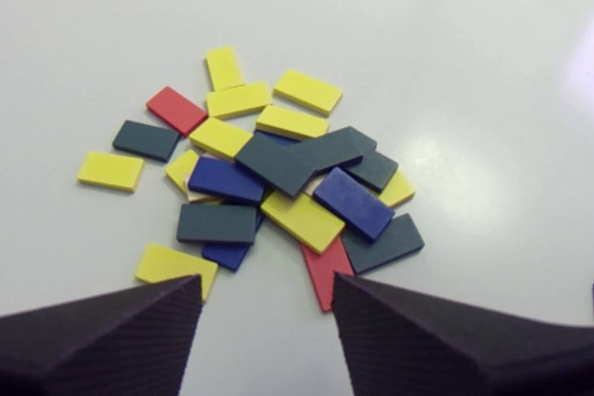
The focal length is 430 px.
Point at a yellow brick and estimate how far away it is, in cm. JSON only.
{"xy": [305, 219], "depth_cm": 22.6}
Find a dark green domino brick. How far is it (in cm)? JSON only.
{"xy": [142, 139], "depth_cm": 26.9}
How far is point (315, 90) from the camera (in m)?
0.278
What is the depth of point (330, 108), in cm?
27.1
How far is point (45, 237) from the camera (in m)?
0.242
